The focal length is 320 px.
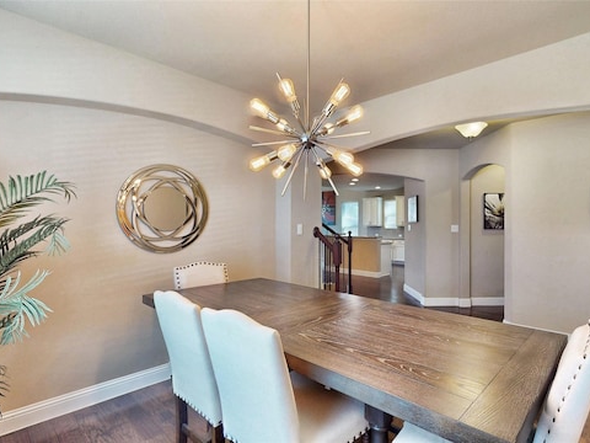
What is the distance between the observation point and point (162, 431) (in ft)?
7.18

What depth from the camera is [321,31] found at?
2102mm

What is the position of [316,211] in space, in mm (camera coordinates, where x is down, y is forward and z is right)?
(-130, 4006, 283)

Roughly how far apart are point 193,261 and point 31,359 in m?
1.28

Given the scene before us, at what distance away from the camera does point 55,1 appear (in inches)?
78.1

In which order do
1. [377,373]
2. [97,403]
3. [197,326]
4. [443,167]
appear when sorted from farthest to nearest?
[443,167], [97,403], [197,326], [377,373]

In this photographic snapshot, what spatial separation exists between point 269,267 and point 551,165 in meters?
3.34

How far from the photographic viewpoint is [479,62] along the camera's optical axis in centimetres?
238

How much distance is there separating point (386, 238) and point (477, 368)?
8497 mm

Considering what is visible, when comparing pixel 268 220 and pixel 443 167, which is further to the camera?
pixel 443 167

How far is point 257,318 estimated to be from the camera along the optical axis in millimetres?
1846

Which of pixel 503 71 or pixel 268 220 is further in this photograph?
pixel 268 220

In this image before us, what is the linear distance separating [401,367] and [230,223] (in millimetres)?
2524

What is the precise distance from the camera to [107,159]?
8.69 feet

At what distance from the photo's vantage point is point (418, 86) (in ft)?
9.33

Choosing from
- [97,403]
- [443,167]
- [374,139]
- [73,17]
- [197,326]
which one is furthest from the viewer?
[443,167]

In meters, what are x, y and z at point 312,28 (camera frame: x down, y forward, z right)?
(-1.24, 2.08, 0.12)

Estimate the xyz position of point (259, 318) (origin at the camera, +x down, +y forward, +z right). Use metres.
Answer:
(0.54, 1.84, -0.19)

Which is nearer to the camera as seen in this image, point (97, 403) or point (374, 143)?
point (97, 403)

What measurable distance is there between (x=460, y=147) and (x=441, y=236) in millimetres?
1411

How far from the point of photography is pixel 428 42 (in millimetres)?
2162

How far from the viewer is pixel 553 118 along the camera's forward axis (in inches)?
129

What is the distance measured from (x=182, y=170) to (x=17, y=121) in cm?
112
